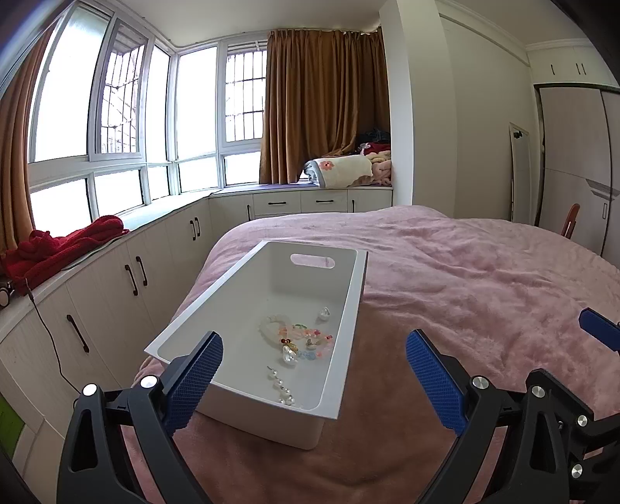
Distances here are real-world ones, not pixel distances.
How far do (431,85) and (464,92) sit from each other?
0.437 metres

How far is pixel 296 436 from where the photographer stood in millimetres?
172

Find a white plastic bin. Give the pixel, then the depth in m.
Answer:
(348, 309), 0.245 m

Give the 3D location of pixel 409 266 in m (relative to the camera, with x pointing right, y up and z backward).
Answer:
(0.225, 0.003, -0.525)

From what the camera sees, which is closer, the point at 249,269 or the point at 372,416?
the point at 372,416

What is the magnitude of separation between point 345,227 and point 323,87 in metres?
1.855

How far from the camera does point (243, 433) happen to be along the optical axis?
0.197 m

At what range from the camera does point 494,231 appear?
2.738ft

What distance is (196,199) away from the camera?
4.838 ft

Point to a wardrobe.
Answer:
(574, 163)

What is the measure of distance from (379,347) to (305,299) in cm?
16.9

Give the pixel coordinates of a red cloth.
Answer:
(65,244)

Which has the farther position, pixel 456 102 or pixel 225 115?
pixel 225 115

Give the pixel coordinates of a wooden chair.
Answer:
(569, 225)

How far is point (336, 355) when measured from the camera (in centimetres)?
19.0

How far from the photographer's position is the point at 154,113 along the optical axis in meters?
1.556

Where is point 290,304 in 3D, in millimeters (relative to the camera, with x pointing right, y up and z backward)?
(-38, -66, -417)

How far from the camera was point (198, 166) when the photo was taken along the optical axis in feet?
6.946

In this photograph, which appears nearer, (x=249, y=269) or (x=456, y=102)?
(x=249, y=269)

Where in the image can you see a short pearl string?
(282, 389)

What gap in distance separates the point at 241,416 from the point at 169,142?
2663 millimetres

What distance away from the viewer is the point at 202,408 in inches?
7.92
